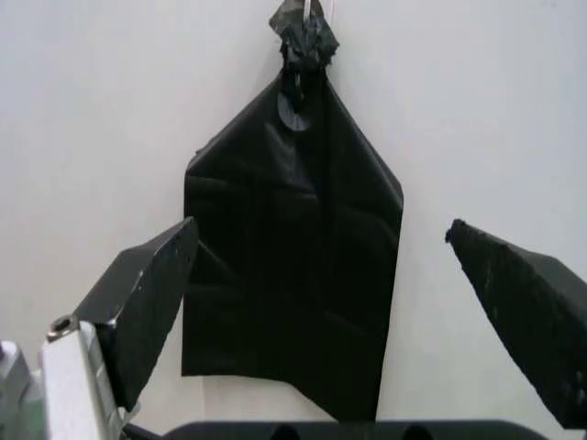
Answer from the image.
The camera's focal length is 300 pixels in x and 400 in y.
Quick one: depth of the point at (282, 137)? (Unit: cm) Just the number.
40.9
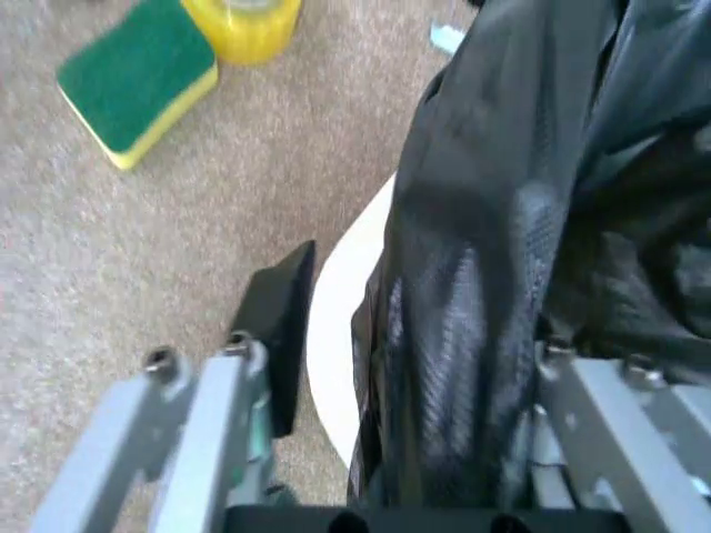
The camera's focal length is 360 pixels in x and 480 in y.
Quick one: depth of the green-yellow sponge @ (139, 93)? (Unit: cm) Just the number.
29.8
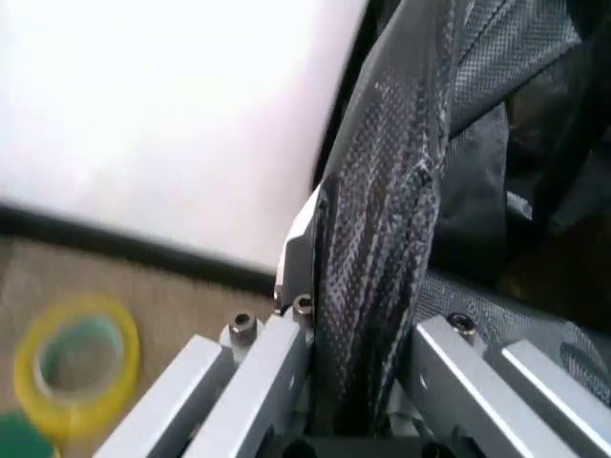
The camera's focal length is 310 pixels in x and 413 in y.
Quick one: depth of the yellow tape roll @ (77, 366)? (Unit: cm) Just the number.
38.3
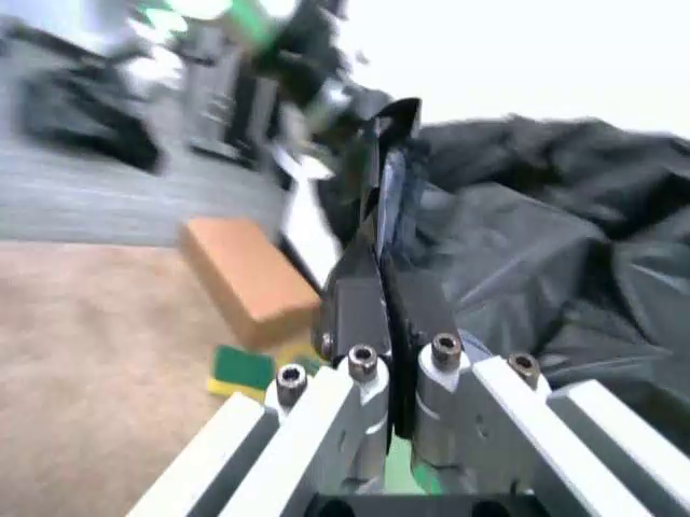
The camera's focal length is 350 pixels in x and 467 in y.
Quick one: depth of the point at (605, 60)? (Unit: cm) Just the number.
46.9
